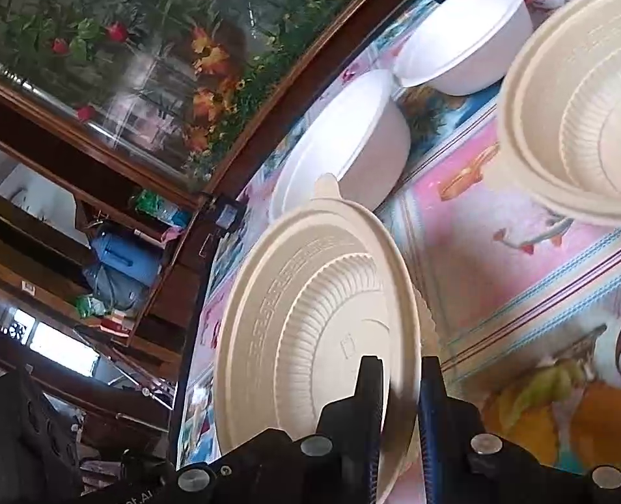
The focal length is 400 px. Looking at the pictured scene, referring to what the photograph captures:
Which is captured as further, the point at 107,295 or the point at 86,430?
the point at 86,430

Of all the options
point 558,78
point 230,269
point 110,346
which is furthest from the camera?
point 110,346

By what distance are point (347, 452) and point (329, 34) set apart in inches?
50.58

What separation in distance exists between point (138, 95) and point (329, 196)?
1.498 m

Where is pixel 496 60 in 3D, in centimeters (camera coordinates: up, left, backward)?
(12.7, -11.5, -21.9)

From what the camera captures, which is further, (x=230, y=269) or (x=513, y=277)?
(x=230, y=269)

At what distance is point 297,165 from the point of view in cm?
37.1

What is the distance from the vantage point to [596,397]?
0.107 metres

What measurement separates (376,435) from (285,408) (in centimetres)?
13.0

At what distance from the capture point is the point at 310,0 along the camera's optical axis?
1149 mm

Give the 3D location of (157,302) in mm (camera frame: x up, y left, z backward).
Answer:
(-234, 752, -1836)

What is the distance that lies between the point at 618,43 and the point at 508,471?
0.206 metres

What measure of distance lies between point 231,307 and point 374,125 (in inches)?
5.48

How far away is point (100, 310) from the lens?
77.55 inches

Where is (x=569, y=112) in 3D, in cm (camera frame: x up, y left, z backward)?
(7.1, -12.4, -15.9)

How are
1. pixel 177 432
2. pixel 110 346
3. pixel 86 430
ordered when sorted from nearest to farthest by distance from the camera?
1. pixel 177 432
2. pixel 110 346
3. pixel 86 430

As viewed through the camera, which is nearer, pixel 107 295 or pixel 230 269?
pixel 230 269

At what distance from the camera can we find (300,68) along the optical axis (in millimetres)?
1215

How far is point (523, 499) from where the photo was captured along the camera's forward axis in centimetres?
5.3

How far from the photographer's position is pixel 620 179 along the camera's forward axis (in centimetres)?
13.3

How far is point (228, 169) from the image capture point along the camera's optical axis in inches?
59.25

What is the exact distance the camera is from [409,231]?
25.4 cm

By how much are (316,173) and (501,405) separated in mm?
272
